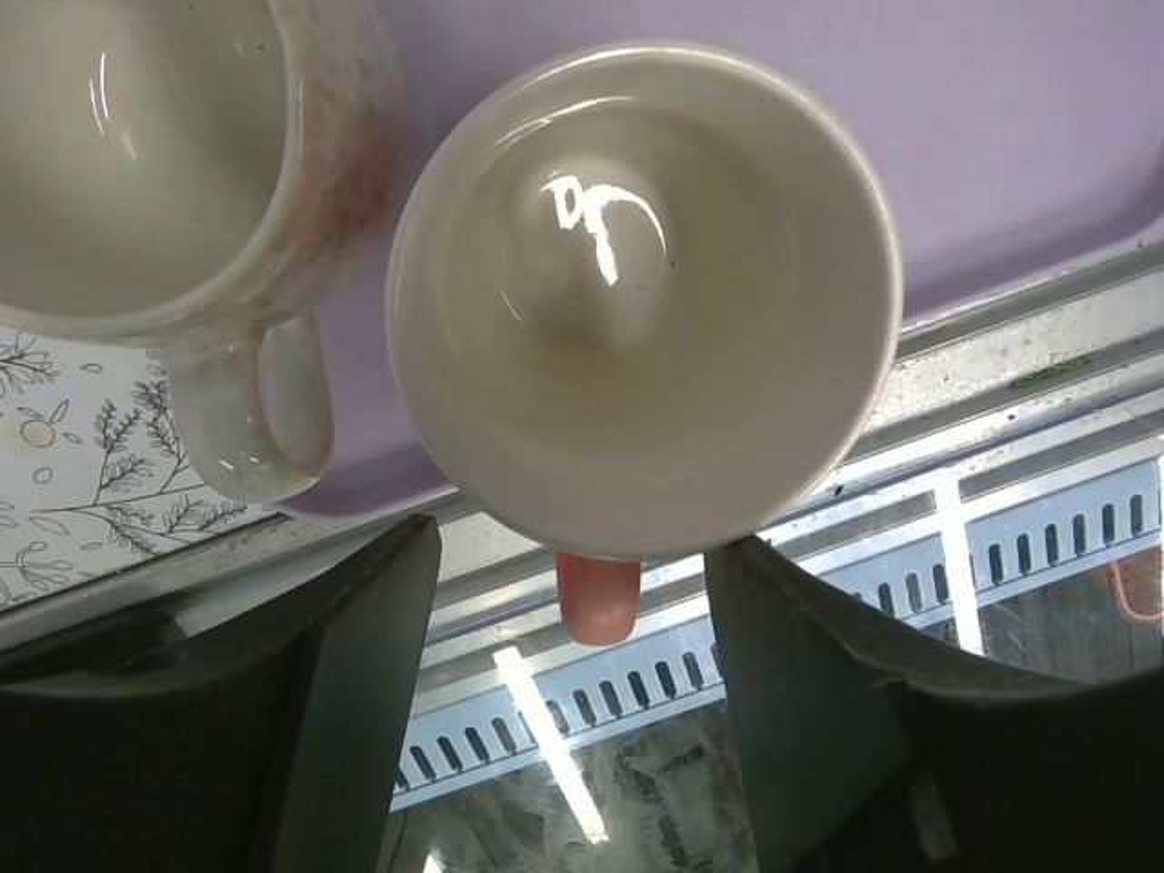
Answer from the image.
6 cm of clearance, enough for the plain cream mug at pixel [733, 346]? (Y/N) N
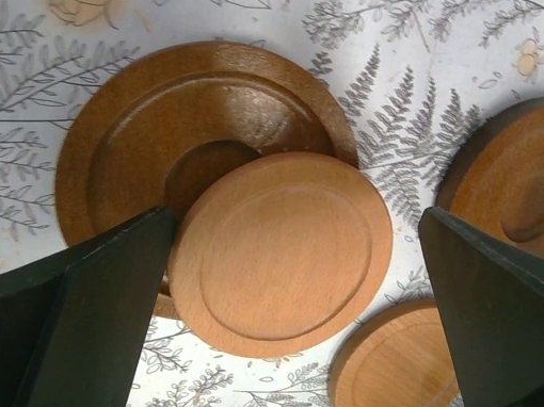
6 cm of clearance, enough for the tan coaster at pixel [280, 257]? (Y/N) N
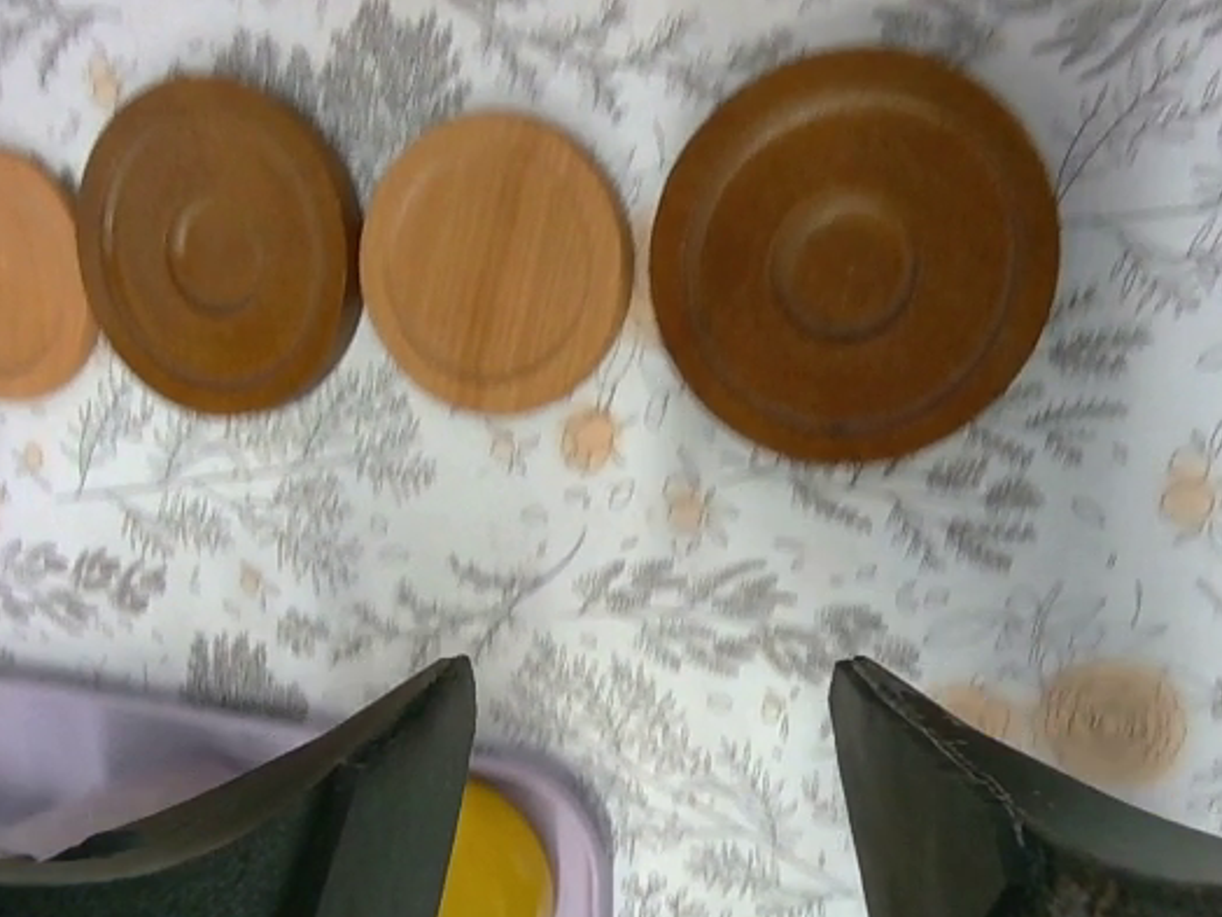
4.7 cm of clearance, enough for the ringed dark coaster at pixel [852, 264]? (Y/N) N
